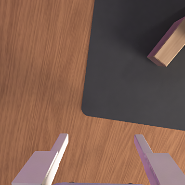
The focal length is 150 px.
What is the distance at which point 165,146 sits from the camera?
0.672 ft

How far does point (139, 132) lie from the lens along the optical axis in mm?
204

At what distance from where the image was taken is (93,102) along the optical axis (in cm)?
20.0

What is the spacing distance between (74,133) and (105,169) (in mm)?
71

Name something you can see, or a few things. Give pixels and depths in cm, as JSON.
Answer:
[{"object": "block", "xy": [173, 41], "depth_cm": 15.2}]

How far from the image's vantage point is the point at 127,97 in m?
0.195

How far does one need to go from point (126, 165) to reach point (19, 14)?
242 millimetres

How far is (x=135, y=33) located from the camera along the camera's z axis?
7.02 inches

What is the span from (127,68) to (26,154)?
188mm

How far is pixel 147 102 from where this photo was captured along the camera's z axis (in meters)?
0.194

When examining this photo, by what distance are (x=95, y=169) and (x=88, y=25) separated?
0.197 m

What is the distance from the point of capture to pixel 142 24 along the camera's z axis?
0.176 m

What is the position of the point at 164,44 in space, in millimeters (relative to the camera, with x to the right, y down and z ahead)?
(74, -49, 153)

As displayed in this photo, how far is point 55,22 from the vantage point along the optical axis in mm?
185

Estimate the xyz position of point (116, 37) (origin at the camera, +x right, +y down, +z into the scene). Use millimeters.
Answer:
(29, -66, 181)
